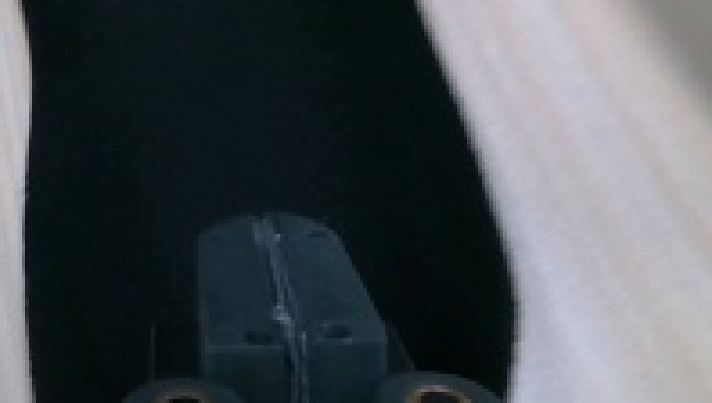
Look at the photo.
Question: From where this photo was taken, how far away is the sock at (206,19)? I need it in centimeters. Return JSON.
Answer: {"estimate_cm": 16.4}

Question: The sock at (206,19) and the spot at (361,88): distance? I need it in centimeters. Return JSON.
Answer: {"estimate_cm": 3.6}

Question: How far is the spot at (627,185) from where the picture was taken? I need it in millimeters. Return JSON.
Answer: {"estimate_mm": 157}

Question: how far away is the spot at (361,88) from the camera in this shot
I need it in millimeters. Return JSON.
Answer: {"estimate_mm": 160}

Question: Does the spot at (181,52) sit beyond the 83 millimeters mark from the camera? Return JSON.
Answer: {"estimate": true}

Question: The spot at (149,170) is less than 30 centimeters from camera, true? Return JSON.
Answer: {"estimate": true}

